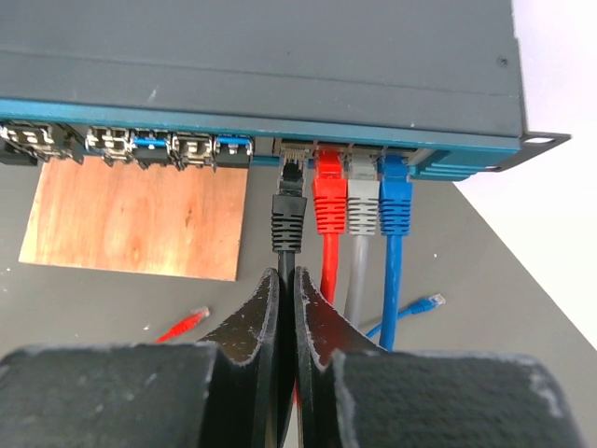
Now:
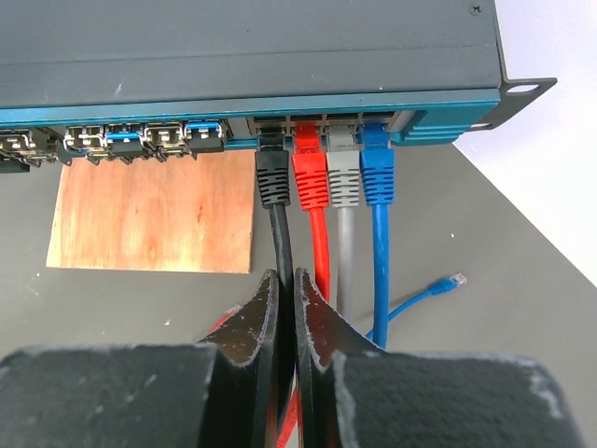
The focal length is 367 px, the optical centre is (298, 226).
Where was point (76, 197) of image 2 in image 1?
[58, 191]
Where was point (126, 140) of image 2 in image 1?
[151, 147]
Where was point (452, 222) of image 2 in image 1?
[436, 243]
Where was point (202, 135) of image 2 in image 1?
[231, 151]
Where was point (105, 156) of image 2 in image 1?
[123, 159]
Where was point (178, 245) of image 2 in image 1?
[164, 248]
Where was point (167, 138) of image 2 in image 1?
[194, 149]
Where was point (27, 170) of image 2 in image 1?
[34, 164]
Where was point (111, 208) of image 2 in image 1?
[95, 205]
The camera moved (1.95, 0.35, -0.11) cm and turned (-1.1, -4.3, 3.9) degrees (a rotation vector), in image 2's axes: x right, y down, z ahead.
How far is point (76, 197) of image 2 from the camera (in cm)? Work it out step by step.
Same point in image 1: (58, 191)
Lens distortion: small
Corrected for the turn = (58, 191) rotated by (1.1, 4.3, -3.9) degrees = (93, 200)
Disparity in x = 93 − 76 = 17 px
Pixels from centre = 93 − 298 = -205 px
Depth = (focal length × move right − pixels from centre × move ahead) / disparity = (367 × 1.95 − (-205) × (-0.11)) / 17 = (715.65 − 22.55) / 17 = 693.1 / 17 = 40.8 cm
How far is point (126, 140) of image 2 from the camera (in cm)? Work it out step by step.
Same point in image 1: (151, 147)
Lens distortion: small
Corrected for the turn = (151, 147) rotated by (1.1, 4.3, -3.9) degrees = (176, 151)
Disparity in x = 176 − 126 = 50 px
Pixels from centre = 176 − 298 = -122 px
Depth = (focal length × move right − pixels from centre × move ahead) / disparity = (367 × 1.95 − (-122) × (-0.11)) / 50 = (715.65 − 13.42) / 50 = 702.23 / 50 = 14.0 cm
